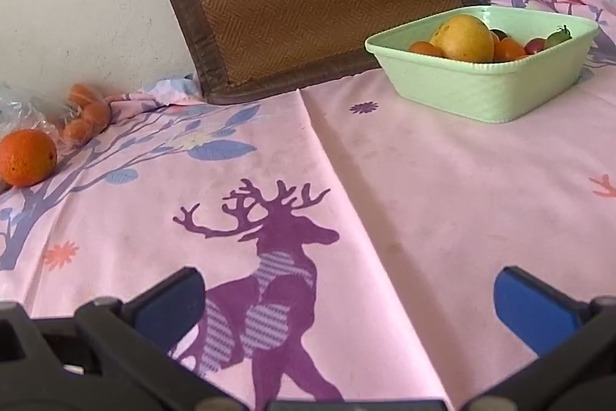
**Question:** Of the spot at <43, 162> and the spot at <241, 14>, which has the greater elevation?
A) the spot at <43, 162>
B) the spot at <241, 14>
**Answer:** B

